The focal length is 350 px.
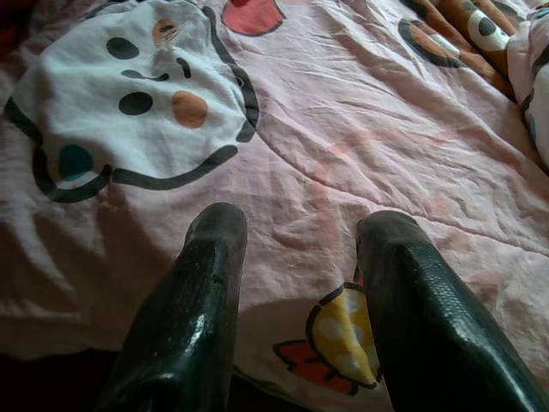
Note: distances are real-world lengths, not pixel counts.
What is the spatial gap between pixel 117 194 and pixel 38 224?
0.192 feet

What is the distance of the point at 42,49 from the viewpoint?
0.299 m

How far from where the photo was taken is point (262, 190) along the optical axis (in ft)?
0.740

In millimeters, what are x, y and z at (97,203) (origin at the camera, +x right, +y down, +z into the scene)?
(-113, -2, 218)

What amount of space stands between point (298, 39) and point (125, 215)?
0.214 meters

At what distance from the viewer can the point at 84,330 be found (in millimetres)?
237

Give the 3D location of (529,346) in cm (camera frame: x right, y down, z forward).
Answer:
(14.8, 8.2, 19.9)

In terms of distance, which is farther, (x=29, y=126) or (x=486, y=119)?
(x=486, y=119)

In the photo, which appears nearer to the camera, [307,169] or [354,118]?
[307,169]

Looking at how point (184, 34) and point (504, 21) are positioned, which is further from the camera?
point (504, 21)

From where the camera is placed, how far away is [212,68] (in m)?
0.270

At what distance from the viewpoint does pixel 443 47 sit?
12.89 inches

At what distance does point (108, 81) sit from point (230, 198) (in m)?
0.127

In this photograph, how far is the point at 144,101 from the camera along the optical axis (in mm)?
244

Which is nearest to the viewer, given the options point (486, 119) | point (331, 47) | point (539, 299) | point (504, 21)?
point (539, 299)

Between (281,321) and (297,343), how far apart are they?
0.020m

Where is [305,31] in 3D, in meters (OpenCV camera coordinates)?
(0.027, -0.160, 0.314)

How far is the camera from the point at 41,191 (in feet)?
0.742

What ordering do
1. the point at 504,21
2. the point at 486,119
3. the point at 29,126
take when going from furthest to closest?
1. the point at 504,21
2. the point at 486,119
3. the point at 29,126

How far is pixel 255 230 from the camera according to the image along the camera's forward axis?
0.216 metres

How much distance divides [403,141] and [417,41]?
0.420 feet

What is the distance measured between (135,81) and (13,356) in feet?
0.729

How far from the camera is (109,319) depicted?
9.05 inches
